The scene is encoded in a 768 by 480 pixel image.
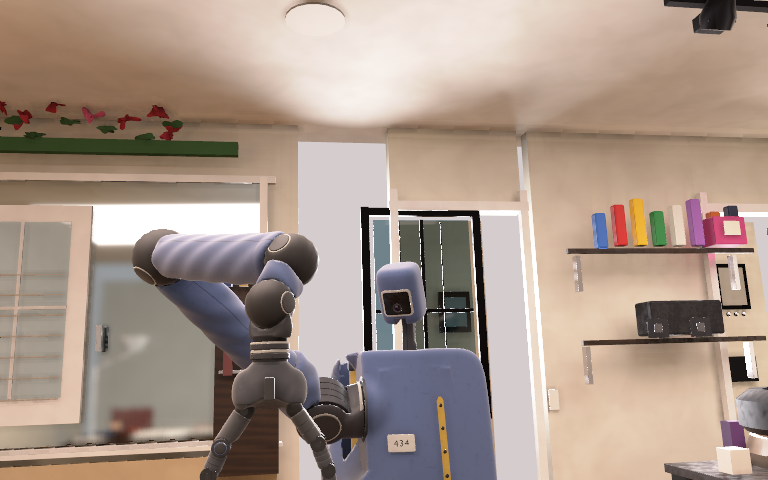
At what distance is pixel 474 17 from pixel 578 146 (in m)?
1.740

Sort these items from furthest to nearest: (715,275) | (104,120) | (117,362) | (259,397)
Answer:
1. (715,275)
2. (104,120)
3. (117,362)
4. (259,397)

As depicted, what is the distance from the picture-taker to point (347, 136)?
13.674 ft

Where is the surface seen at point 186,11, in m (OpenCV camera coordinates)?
(-0.832, -0.963, 2.654)

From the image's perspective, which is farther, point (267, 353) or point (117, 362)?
point (117, 362)

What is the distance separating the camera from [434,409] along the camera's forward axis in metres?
1.557

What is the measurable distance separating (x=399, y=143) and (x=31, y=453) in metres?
2.697

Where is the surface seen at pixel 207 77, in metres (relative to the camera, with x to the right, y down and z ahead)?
(-0.914, -0.841, 3.261)

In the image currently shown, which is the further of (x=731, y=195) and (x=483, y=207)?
(x=731, y=195)

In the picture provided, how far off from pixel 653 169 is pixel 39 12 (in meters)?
3.684

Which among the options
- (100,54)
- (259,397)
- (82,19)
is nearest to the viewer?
(259,397)

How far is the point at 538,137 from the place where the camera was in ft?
13.723

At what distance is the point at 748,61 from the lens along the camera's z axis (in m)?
3.273

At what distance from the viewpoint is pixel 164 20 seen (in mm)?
2717

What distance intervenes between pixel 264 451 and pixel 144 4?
230.5 cm

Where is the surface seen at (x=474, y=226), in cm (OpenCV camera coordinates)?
(56.4, -8.4, 392.3)

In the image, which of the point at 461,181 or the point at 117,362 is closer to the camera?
the point at 117,362

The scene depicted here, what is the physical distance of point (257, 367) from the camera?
3.069ft

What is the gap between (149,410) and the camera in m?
3.412

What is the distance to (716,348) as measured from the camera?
13.258 ft

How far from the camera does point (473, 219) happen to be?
393.1cm

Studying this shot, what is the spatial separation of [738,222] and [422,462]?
10.793ft

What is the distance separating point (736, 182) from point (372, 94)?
8.734 ft
